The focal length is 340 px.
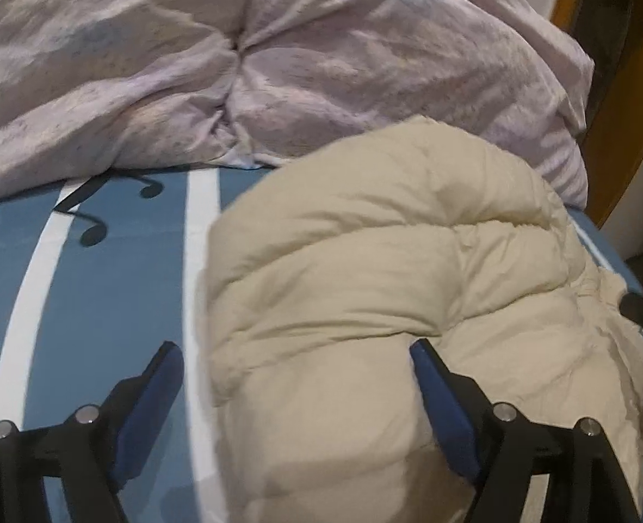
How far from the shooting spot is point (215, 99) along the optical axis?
0.29 m

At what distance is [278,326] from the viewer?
0.14m

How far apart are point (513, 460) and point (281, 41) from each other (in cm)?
36.1

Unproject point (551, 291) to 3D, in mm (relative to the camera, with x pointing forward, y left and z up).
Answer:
(159, -133, -17)

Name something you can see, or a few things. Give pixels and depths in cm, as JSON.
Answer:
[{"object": "crumpled lilac duvet", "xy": [135, 57], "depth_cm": 23.2}, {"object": "blue striped sheet", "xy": [26, 286], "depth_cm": 17.6}]

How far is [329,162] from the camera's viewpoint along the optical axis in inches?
6.78

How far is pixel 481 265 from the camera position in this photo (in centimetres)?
15.4

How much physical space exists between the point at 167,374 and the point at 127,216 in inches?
8.01

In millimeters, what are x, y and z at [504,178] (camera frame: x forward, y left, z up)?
(165, -103, 46)

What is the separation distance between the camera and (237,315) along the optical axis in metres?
0.15

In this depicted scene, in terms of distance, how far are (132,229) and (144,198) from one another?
42 mm

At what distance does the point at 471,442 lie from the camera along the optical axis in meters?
0.07

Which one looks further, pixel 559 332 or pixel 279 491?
pixel 559 332

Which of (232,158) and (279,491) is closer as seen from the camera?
(279,491)

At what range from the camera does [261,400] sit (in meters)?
0.12

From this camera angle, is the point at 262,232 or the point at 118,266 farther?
the point at 118,266

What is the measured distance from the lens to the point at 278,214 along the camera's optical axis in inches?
6.30

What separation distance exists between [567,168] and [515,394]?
19.06 inches
